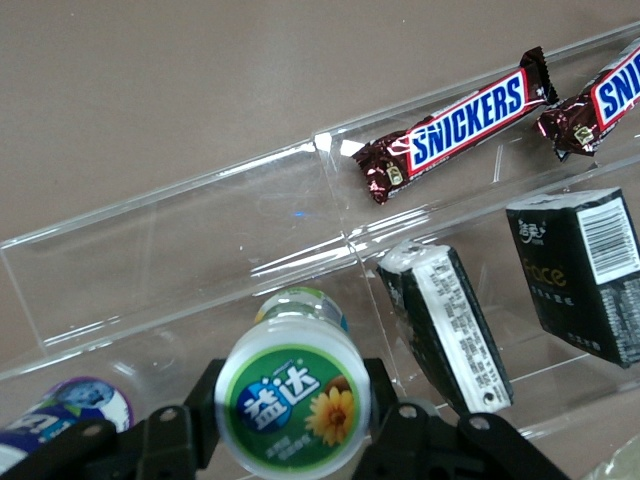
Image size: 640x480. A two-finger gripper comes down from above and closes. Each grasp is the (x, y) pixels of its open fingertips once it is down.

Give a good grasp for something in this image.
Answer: [[426, 102], [464, 169]]

